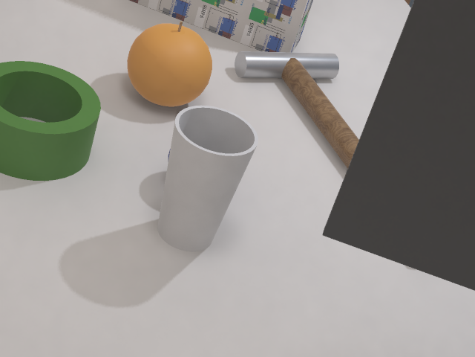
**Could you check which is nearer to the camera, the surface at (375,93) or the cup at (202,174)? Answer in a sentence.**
In this photo, of the surface at (375,93) and the cup at (202,174), the one closer to the camera is the cup at (202,174).

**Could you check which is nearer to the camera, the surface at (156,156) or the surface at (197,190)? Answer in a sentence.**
In this photo, of the surface at (156,156) and the surface at (197,190), the one closer to the camera is the surface at (197,190).

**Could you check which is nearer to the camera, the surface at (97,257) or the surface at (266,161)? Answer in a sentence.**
In this photo, of the surface at (97,257) and the surface at (266,161), the one closer to the camera is the surface at (97,257).

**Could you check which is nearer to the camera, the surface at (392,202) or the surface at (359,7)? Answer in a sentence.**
In this photo, of the surface at (392,202) and the surface at (359,7), the one closer to the camera is the surface at (392,202).

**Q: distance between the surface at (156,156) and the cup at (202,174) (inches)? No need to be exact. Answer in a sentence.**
A straight line from the surface at (156,156) to the cup at (202,174) would be 6 in long.

